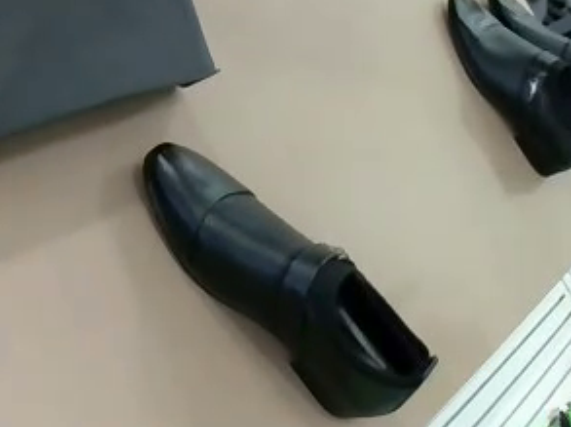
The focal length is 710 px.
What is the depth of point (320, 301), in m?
0.492
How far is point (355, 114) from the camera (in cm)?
72.0
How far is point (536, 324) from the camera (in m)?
1.016
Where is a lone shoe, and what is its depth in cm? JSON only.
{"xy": [279, 277], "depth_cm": 50.0}
